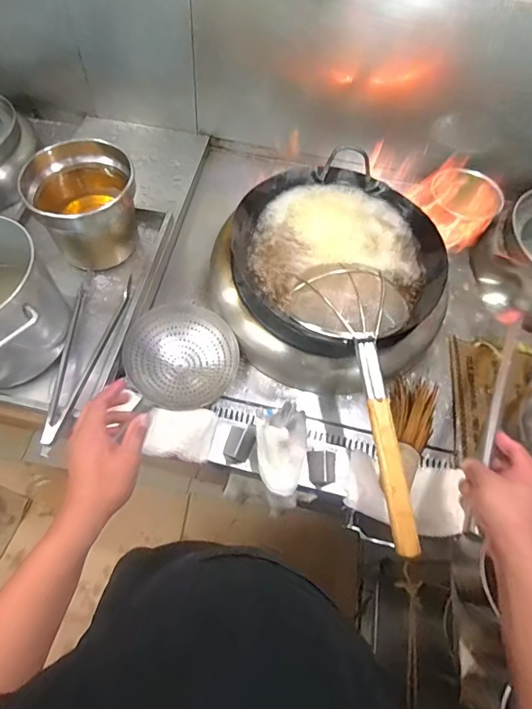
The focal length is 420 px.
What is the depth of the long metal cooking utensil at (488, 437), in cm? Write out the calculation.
Edges: (514, 310), (471, 536)
Physical size ≈ 33.2 cm
Apparent size = √((514 − 471)² + (536 − 310)²) = 230 px
Depth = focal length × physical size / apparent size = 420 × 33.2 / 230 = 60.6 cm
